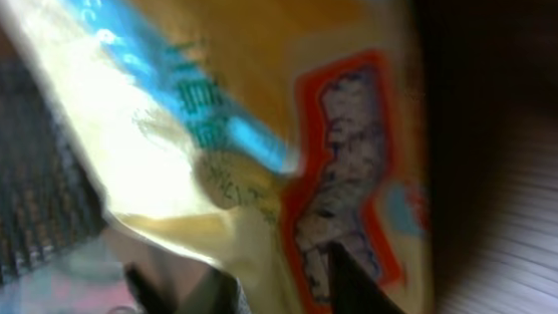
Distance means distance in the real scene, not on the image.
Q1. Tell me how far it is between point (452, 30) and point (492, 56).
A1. 0.015 m

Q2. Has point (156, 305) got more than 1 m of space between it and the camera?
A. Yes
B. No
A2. B. No

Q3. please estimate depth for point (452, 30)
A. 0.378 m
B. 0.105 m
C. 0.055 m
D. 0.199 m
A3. B. 0.105 m

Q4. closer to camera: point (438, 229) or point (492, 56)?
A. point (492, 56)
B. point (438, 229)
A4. A. point (492, 56)

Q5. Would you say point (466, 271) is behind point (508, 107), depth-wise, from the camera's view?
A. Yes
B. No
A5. A. Yes

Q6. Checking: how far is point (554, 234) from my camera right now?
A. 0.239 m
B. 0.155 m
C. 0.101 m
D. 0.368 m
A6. C. 0.101 m

